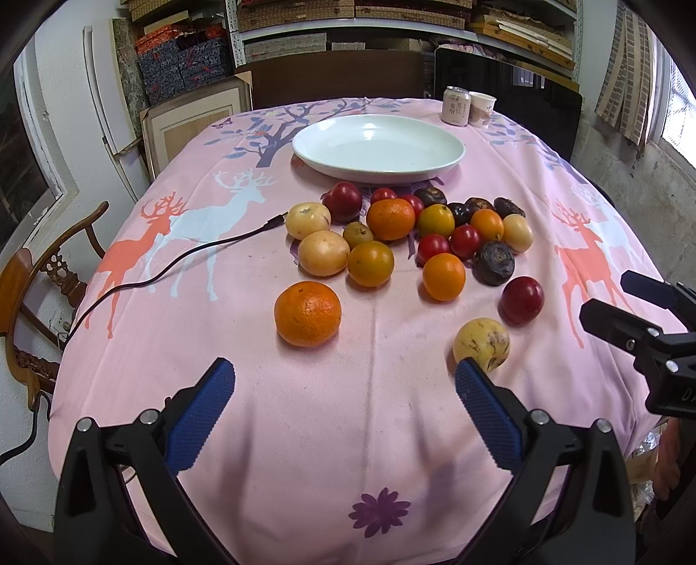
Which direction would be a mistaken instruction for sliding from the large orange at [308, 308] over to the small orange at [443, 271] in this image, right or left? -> left
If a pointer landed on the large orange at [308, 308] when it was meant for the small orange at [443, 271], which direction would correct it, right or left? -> right
